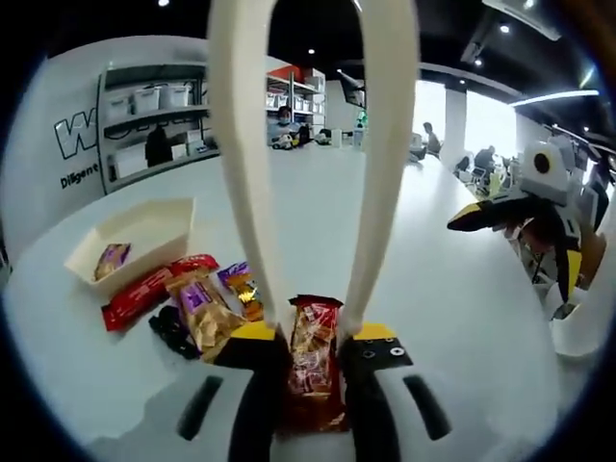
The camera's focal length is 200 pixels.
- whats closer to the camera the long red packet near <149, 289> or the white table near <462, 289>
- The long red packet
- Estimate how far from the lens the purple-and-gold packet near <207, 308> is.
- 11.1 centimetres
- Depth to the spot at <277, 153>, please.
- 92.3 centimetres
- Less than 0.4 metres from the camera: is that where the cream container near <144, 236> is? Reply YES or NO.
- YES
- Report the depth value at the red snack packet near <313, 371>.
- 8.4 centimetres
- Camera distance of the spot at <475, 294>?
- 13.6 centimetres
